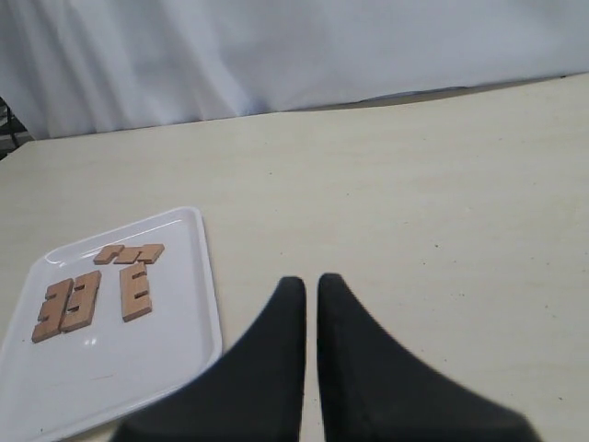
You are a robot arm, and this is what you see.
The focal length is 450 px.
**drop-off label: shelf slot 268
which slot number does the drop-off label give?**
slot 268

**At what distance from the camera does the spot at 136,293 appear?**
441 millimetres

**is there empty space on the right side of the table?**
yes, the right side of the table is clear.

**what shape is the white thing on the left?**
a rectangle with rounded corners

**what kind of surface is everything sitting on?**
a pale wood-look tabletop

